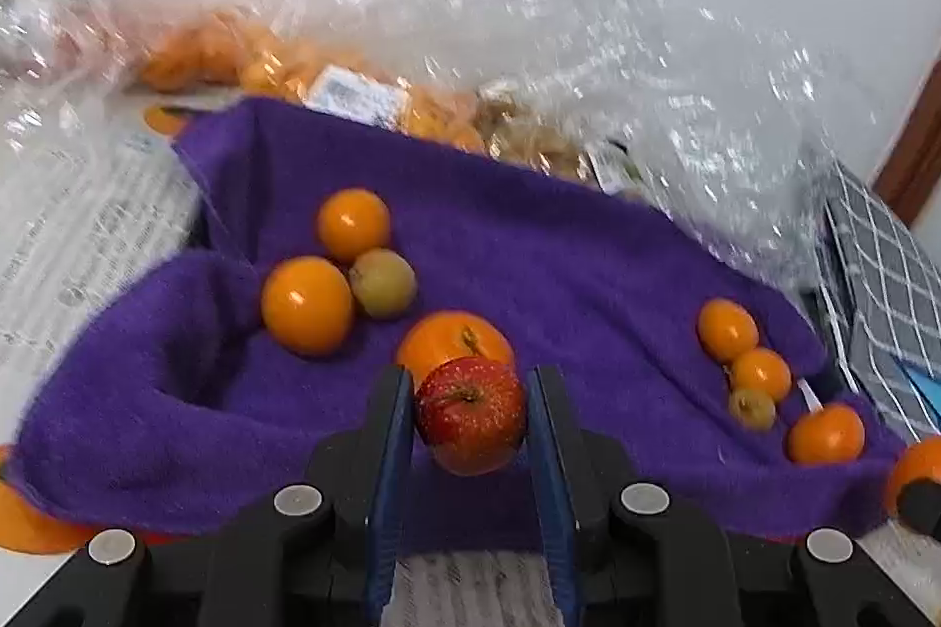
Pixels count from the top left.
(1) need width of the orange at column 307, row 306
[millimetres] Number only.
Solution: 33
(2) Please report the distance between the lens and the small red apple. [millimetres] Number only.
Solution: 107
(3) Looking at this photo, is the orange at column 307, row 306 or the purple towel farther from where the picture was taken?
Solution: orange
